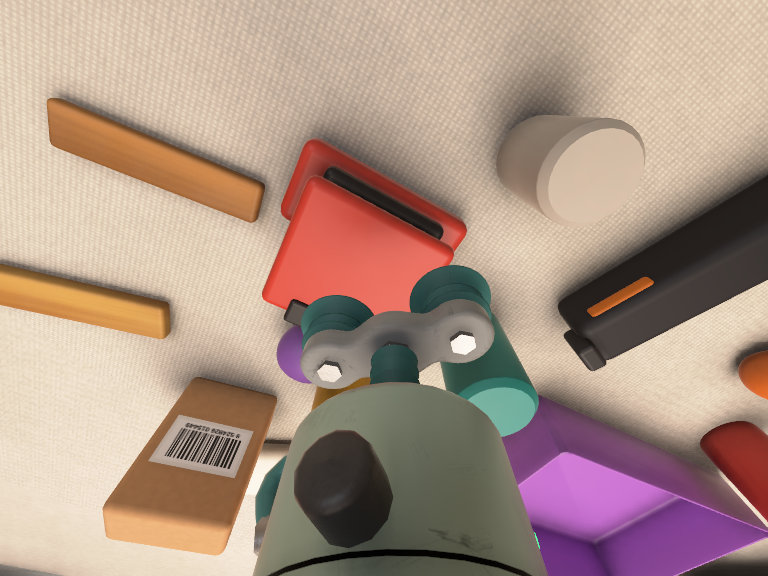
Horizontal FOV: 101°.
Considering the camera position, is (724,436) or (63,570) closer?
(724,436)

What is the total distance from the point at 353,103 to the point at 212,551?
1.162 feet

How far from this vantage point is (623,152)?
154 millimetres

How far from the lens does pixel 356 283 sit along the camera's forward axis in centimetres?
20.7

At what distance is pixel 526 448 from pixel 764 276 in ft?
0.76

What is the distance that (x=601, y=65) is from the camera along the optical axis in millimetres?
201

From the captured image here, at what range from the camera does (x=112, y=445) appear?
1.296 feet

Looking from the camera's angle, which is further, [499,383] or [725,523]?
[725,523]

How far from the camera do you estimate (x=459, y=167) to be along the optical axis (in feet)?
0.76

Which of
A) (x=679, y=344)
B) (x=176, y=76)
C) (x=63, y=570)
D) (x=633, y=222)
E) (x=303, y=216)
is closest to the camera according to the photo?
(x=303, y=216)

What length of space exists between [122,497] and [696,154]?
0.48 m

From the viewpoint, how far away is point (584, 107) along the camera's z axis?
21.3cm

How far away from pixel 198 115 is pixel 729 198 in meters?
0.39

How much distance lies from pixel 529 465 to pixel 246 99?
391 millimetres

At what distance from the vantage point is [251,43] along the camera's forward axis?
0.20 metres

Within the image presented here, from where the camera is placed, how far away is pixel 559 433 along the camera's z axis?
11.89 inches

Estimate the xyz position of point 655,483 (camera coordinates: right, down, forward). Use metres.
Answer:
(0.269, 0.194, 0.315)

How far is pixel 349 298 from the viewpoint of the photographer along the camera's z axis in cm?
12.9

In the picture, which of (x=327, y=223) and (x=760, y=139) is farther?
(x=760, y=139)

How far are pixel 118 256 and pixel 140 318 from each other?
56mm

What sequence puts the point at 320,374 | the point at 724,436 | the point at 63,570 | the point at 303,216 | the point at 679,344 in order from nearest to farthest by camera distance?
1. the point at 320,374
2. the point at 303,216
3. the point at 679,344
4. the point at 724,436
5. the point at 63,570

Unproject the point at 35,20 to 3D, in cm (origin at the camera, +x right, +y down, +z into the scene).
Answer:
(-21.0, -16.1, 19.1)

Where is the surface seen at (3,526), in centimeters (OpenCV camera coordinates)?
(-59.6, 37.3, 49.7)
